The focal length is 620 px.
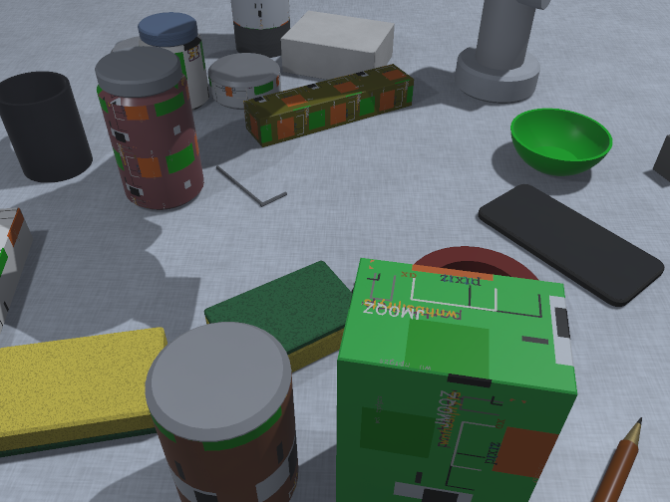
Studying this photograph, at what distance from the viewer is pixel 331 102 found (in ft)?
2.221

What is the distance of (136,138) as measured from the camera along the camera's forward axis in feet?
1.737

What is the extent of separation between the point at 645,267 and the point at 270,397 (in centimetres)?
37.3

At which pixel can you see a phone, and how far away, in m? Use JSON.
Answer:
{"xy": [572, 244], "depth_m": 0.543}

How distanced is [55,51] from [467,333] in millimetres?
780

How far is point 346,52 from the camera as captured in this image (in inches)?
29.65

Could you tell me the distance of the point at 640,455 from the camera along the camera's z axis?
401 millimetres

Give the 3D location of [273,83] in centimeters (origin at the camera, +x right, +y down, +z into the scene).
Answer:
(-7.2, -19.6, 72.4)

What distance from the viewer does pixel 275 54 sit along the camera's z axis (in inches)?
32.74

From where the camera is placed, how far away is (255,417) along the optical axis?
29.8 cm

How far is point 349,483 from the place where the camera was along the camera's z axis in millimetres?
327

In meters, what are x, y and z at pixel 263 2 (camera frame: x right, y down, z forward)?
(-0.090, -0.314, 0.781)

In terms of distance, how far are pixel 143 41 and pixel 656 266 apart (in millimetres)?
560

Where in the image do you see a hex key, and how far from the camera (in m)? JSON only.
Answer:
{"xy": [249, 193], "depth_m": 0.603}

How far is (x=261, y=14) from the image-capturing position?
2.594ft

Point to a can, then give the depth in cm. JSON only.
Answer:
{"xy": [225, 414], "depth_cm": 29.7}

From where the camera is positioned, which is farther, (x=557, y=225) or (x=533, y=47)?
(x=533, y=47)

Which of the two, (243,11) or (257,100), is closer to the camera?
(257,100)

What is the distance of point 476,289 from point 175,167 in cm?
35.5

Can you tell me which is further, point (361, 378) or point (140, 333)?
point (140, 333)
